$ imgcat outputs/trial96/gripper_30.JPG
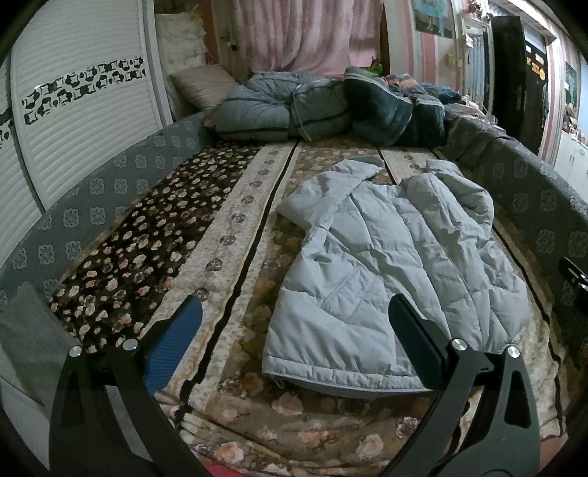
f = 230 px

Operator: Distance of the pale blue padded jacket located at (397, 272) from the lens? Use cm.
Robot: The depth is 39.1cm.
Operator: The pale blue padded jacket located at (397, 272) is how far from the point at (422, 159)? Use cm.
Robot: Roughly 76.3cm.
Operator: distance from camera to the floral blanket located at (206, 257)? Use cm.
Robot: 55.5cm.
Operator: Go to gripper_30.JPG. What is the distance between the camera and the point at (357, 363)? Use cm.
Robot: 25.3cm.
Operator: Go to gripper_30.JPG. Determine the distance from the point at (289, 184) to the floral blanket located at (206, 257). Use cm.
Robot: roughly 40.5cm
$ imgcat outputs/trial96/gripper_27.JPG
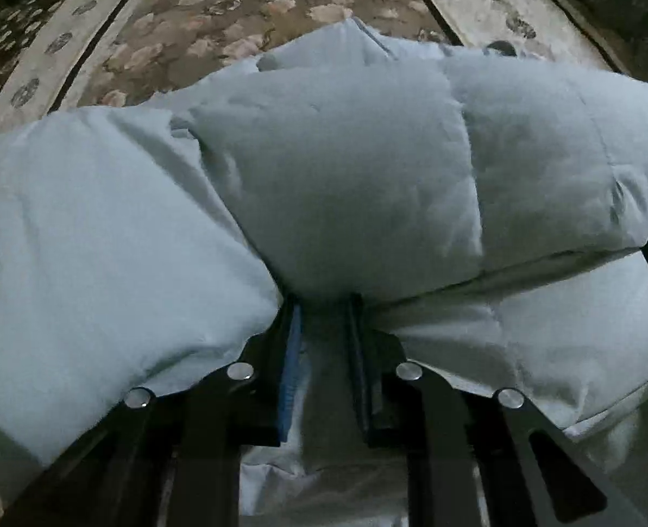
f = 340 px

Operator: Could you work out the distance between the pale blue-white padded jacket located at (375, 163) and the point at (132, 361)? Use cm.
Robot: Just about 10.0cm.
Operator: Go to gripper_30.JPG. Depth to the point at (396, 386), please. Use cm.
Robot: That's 22.2cm.
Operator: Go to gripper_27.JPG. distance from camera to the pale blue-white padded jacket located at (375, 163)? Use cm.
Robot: 10.5cm or so.
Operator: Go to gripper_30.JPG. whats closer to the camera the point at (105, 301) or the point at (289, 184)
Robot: The point at (105, 301) is closer.
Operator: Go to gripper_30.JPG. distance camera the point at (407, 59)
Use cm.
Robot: Maybe 140.3cm.
